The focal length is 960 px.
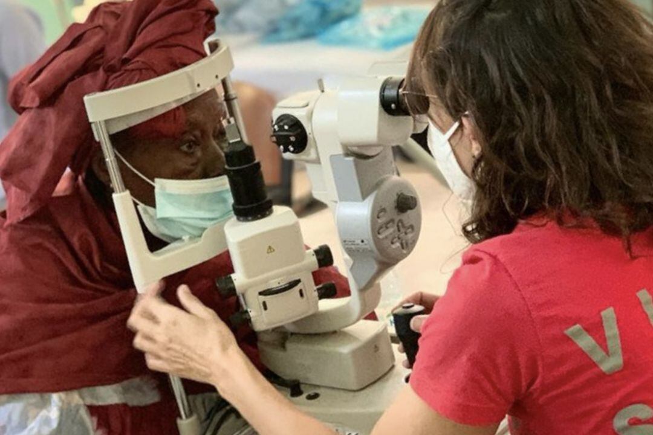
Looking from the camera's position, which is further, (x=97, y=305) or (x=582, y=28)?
(x=97, y=305)

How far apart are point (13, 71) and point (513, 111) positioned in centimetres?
231

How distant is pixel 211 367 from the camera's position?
112 cm

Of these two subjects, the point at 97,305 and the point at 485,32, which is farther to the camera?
the point at 97,305

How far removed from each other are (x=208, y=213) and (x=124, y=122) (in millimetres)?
156

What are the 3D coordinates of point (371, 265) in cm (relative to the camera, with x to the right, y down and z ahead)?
(6, 6, 120)

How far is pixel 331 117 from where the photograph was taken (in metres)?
1.13

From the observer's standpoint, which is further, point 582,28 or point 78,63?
point 78,63

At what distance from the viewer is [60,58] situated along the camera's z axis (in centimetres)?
119

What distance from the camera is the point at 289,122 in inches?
45.7

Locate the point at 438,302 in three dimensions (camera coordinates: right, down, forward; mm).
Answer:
(112, 86, 962)

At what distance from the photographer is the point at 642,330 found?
3.09 feet

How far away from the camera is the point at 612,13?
937 millimetres

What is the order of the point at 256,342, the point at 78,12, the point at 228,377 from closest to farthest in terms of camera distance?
the point at 228,377 → the point at 256,342 → the point at 78,12

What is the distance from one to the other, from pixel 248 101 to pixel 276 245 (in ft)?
7.09

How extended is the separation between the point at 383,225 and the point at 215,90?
0.30 meters

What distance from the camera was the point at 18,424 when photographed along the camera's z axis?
1183 millimetres

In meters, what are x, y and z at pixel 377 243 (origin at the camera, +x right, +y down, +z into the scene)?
(0.06, 0.03, 1.16)

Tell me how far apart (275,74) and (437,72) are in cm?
236

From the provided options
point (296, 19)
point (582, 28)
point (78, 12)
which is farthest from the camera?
point (296, 19)

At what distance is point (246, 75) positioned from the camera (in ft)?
10.9

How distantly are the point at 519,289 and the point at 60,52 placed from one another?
66 centimetres

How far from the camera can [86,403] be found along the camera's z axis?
1.22m
